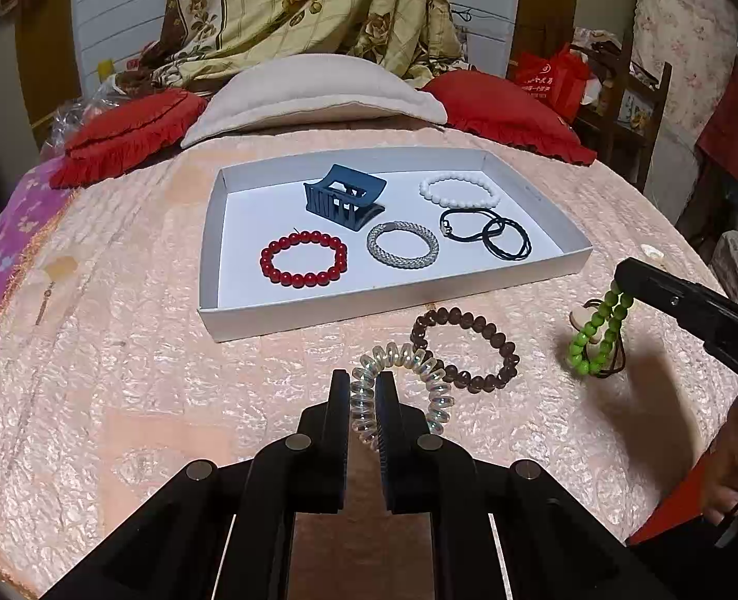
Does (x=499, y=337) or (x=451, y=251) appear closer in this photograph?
(x=499, y=337)

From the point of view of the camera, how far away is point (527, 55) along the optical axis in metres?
0.95

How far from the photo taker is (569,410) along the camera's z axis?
0.18m

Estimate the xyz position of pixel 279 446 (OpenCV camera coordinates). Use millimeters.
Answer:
(-23, 39, 76)

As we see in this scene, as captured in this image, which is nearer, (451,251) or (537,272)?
(537,272)

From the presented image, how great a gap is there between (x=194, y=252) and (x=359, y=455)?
22.2cm

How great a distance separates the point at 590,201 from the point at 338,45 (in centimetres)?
86.0

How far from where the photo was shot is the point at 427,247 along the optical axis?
0.27 metres

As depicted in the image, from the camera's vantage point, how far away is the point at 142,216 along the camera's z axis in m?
0.28

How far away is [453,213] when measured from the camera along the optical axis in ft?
1.02

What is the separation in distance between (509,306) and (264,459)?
0.22 meters

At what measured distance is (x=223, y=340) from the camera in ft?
0.65

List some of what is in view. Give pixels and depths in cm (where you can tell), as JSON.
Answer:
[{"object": "pink bed", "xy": [131, 382], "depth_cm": 16.8}, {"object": "white bead bracelet", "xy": [459, 191]}, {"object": "silver mesh bracelet", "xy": [403, 243]}, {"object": "red bead bracelet", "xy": [303, 257]}]

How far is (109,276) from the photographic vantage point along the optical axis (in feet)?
0.74

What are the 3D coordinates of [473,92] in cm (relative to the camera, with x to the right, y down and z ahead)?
(21.4, -41.9, 52.3)

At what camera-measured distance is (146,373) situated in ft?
0.57

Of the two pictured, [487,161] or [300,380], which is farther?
[487,161]

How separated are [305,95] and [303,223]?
0.937 ft
